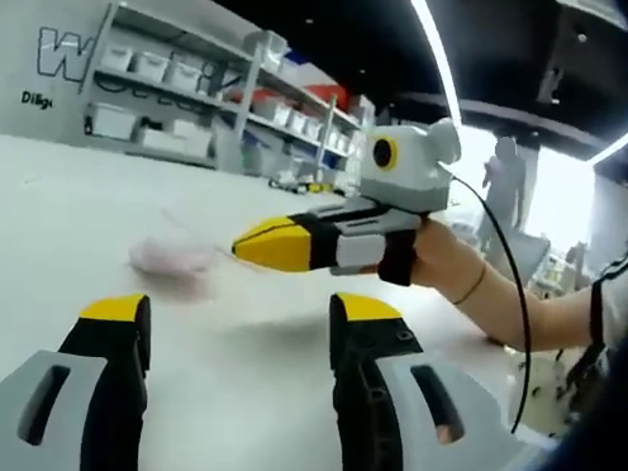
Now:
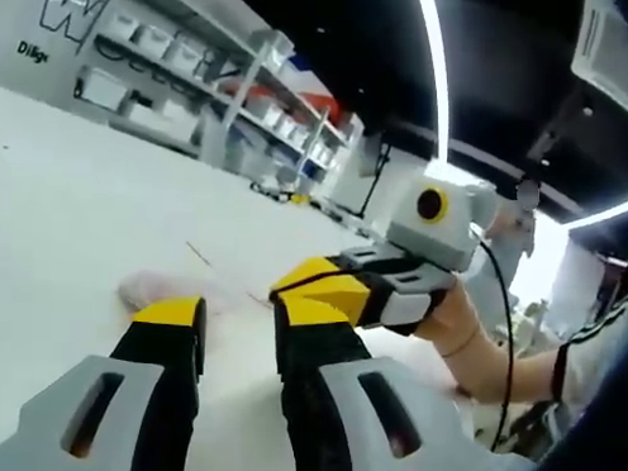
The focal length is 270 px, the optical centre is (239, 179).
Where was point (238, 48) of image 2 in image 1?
[234, 56]
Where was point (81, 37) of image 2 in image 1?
[80, 77]
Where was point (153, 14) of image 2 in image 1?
[145, 41]
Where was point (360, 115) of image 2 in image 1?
[368, 96]
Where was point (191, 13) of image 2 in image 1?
[180, 32]
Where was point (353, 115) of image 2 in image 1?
[362, 98]
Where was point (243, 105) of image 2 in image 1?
[251, 110]
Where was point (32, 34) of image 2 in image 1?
[32, 83]
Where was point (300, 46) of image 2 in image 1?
[294, 41]
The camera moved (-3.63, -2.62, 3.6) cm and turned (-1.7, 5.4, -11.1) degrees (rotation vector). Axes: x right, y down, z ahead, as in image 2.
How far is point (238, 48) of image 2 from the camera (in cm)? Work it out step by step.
In image 1: (234, 56)
Lens distortion: too large to triangulate
Depth by eye ≈ 270.7 cm
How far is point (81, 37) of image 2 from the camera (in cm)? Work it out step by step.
In image 1: (80, 77)
Lens distortion: too large to triangulate
Depth by eye ≈ 202.6 cm
